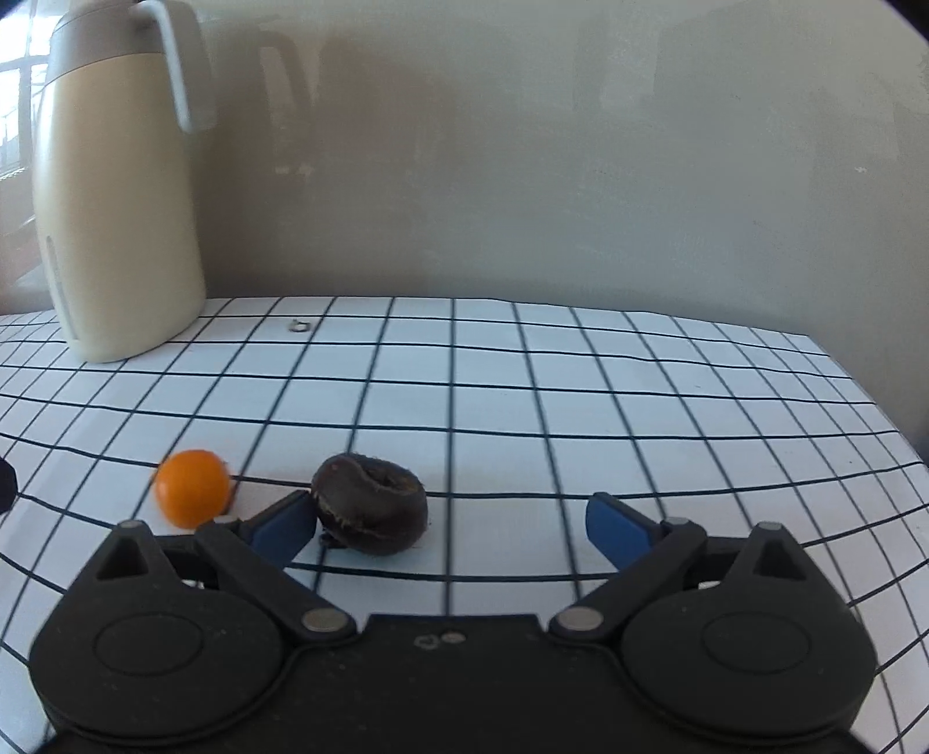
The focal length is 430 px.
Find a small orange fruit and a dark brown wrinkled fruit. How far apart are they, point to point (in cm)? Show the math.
Small orange fruit: pixel (191, 482), depth ≈ 14.6 cm
Dark brown wrinkled fruit: pixel (372, 503), depth ≈ 12.1 cm
Offset across the image ≈ 8.1 cm
Depth offset = 14.6 − 12.1 = 2.5 cm
Distance = √(offset across the image² + depth offset²) = √(8.1² + 2.5²) = 8.5 cm
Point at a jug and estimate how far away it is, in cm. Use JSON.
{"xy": [111, 184], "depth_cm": 18.3}
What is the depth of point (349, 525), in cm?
11.9
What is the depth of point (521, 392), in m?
0.241
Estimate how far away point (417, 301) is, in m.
0.332
